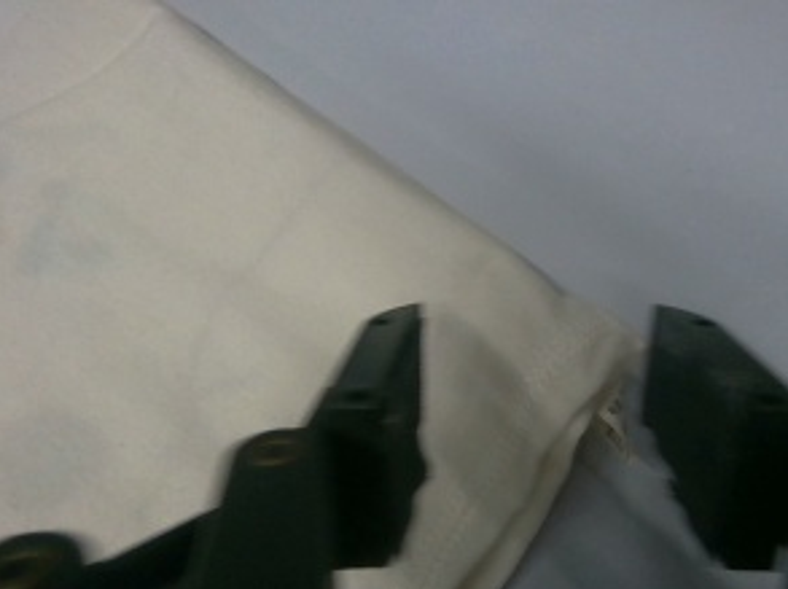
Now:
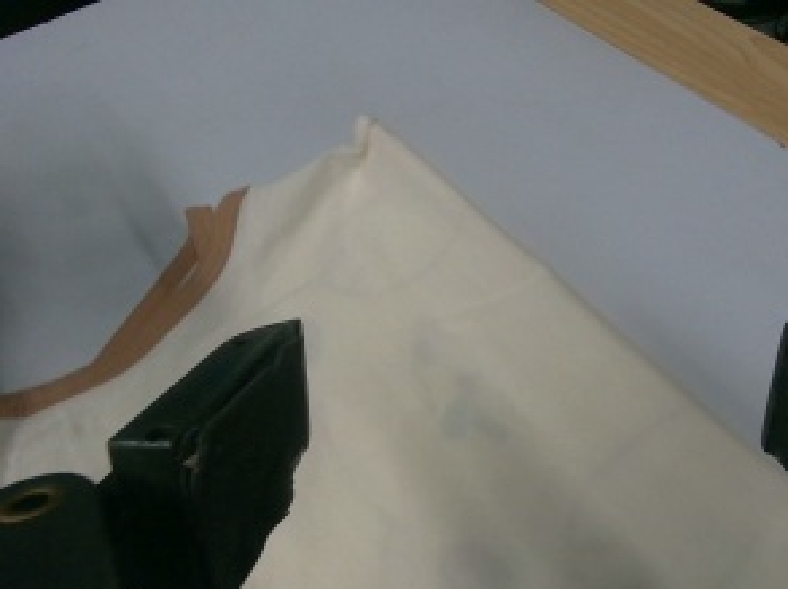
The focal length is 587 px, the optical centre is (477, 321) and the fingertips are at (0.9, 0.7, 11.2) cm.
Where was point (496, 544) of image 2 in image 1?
[79, 405]
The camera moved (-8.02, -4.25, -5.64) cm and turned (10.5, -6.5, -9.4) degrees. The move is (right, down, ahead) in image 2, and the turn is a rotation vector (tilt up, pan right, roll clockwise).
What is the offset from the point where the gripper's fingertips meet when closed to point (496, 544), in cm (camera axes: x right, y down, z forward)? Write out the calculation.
Same point in image 1: (79, 405)
Lens distortion: small
Corrected for the turn = (79, 405) rotated by (-10.5, 6.5, 9.4) degrees = (142, 449)
Shift in x = 142 − 496 = -354 px
Pixels from centre = 142 − 477 = -335 px
Depth = (focal length × move right − pixels from centre × move ahead) ÷ shift = (587 × (-8.02) − (-335) × (-5.64)) ÷ (-354) = (-4707.74 − 1889.4) ÷ (-354) = -6597.14 ÷ (-354) = 18.6 cm
Right of the camera = (x − centre x) × depth ÷ focal length = (496 − 477) × 18.6 ÷ 587 = 0.6 cm
Down from the camera = (y − centre y) × depth ÷ focal length = (544 − 321) × 18.6 ÷ 587 = 7.1 cm
From the fingertips = (right, down, depth) − fingertips = (0.6, 7.1, 18.6) − (0.9, 0.7, 11.2) = (-0.3, 6.4, 7.4) cm
If I closed now, would that point be between the fingertips? no
